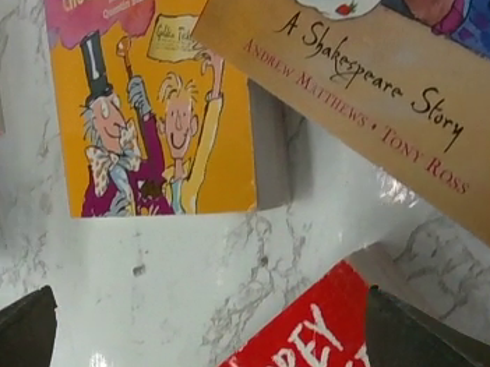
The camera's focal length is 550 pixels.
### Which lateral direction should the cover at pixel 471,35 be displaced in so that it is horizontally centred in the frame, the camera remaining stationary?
left

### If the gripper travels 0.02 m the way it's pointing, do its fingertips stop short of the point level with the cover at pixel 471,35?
yes

